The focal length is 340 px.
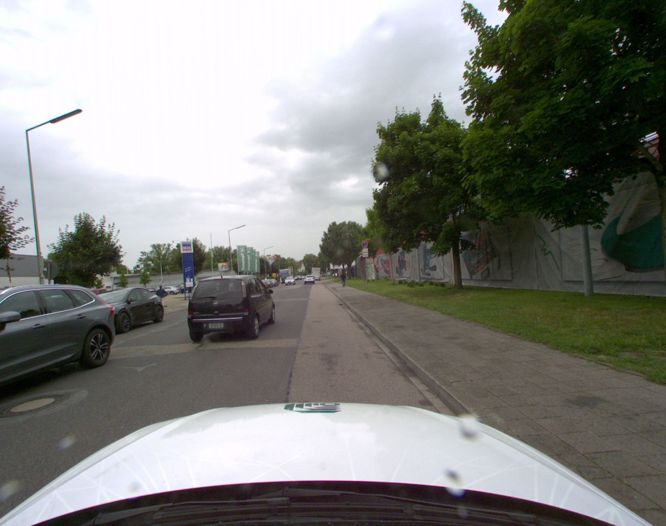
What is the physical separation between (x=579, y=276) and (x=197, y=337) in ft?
40.9

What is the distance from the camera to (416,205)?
48.6 feet

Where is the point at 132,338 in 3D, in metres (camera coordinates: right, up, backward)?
(-5.94, -2.20, -9.58)

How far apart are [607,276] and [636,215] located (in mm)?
2007

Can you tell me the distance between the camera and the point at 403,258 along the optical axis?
114 feet

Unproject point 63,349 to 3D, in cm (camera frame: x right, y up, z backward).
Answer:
(-450, -143, -531)

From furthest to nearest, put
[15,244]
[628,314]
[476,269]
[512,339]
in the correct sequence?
[476,269] > [15,244] > [628,314] > [512,339]

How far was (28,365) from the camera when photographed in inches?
182

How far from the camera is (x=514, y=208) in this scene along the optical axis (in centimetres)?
802

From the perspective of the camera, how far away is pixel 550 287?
1375 centimetres

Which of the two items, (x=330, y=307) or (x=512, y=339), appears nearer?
(x=512, y=339)

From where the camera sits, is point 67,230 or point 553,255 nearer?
point 553,255

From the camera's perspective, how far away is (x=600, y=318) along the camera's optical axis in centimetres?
695

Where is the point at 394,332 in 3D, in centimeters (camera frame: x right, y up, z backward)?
(140, -160, -798)

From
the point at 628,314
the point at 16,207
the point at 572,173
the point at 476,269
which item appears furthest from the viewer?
the point at 476,269

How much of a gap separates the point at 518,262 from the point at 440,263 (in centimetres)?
897

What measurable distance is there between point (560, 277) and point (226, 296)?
11957mm

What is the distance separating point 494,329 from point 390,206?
30.8ft

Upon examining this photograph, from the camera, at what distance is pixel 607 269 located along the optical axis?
36.6ft

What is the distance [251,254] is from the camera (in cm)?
5542

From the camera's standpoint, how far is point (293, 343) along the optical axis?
24.5ft

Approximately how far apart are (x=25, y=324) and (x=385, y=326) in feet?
23.8

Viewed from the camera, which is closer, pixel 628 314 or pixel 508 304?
pixel 628 314
